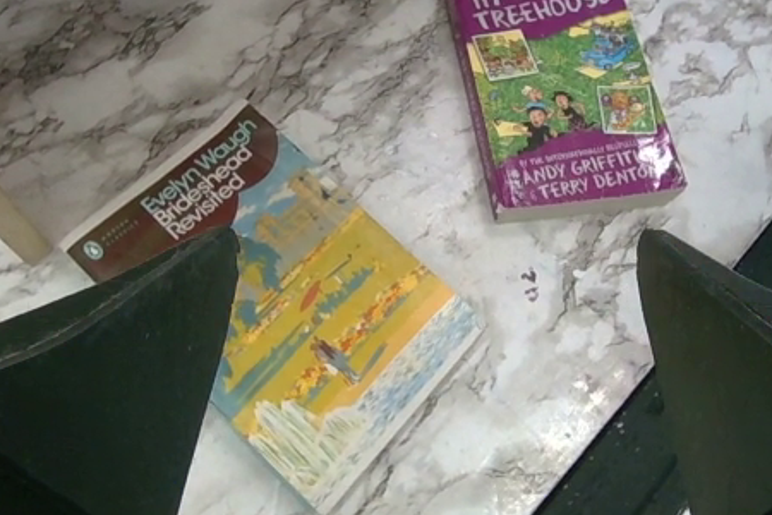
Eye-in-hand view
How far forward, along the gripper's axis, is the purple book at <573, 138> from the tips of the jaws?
221mm

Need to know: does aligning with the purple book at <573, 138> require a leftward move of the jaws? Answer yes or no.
No

